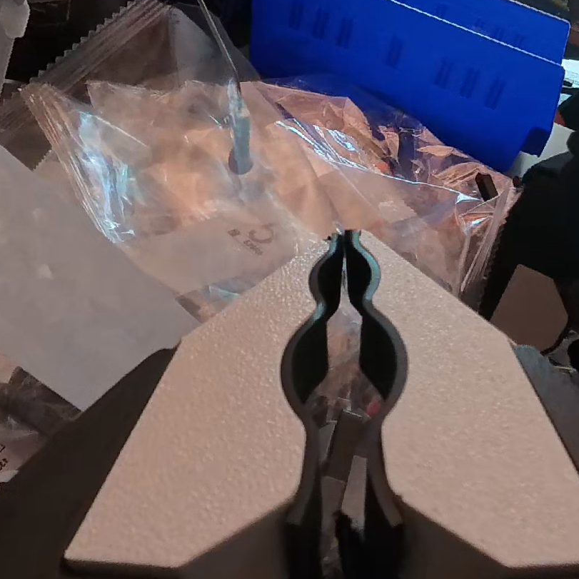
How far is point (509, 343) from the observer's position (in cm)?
9.3

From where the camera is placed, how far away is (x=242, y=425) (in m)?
0.081

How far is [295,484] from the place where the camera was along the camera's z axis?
7.2cm

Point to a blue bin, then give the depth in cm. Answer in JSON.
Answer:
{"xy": [410, 51], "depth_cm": 48.2}

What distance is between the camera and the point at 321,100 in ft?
1.484

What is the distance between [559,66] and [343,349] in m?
0.331

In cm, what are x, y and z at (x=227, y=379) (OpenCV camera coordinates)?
(-0.9, 1.4, 9.0)

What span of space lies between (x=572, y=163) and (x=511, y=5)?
50.7cm

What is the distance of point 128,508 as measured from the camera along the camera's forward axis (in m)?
0.071

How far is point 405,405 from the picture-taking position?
0.082 m

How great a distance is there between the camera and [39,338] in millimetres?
142

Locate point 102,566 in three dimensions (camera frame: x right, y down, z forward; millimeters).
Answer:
(-20, 31, 65)

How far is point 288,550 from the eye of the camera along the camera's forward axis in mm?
71
